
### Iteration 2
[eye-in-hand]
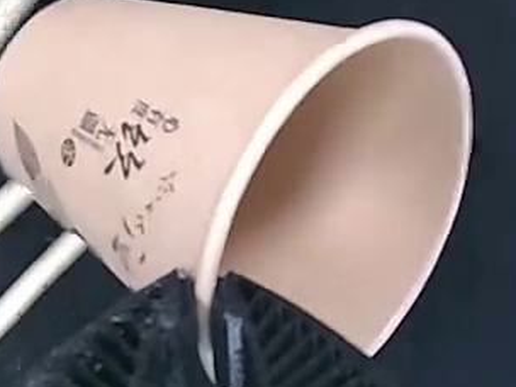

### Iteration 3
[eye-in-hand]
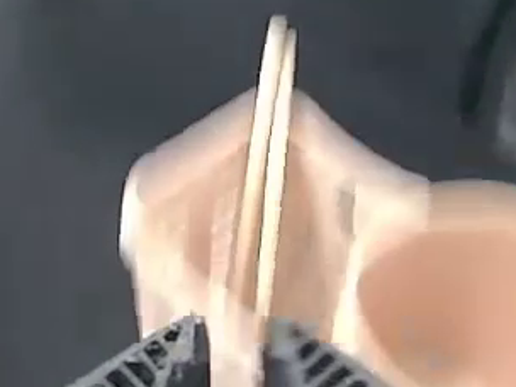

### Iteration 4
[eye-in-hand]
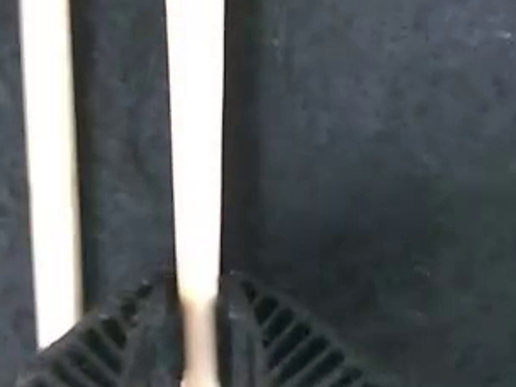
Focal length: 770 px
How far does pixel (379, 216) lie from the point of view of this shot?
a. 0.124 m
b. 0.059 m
a. 0.124 m
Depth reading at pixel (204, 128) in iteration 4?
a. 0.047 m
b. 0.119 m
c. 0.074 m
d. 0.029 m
b. 0.119 m
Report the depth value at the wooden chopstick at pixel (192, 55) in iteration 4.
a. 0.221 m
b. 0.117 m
b. 0.117 m
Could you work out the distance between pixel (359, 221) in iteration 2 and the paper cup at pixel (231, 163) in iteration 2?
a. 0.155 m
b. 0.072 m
b. 0.072 m
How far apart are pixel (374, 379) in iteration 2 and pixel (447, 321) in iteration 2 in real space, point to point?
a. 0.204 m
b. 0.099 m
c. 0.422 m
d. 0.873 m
a. 0.204 m
